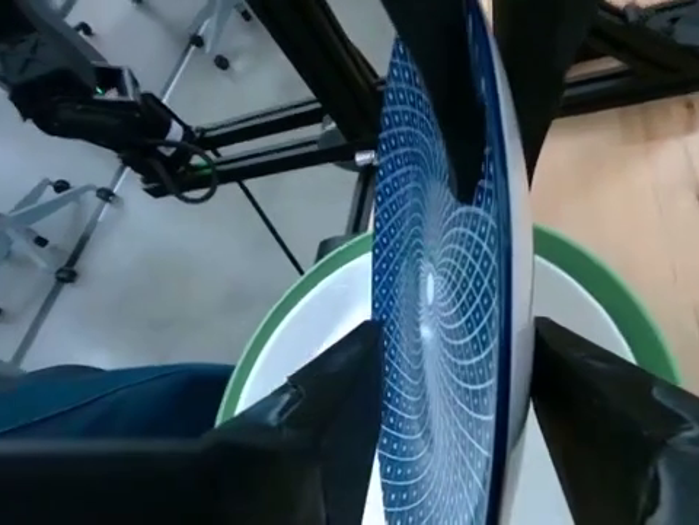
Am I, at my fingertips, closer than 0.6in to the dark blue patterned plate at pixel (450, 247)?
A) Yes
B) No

B

